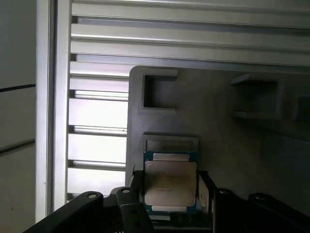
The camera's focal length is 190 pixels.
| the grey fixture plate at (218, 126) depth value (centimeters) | 20.5 |
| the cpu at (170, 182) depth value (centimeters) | 15.6 |
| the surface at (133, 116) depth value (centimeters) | 20.5 |
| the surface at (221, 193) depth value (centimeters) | 11.0 |
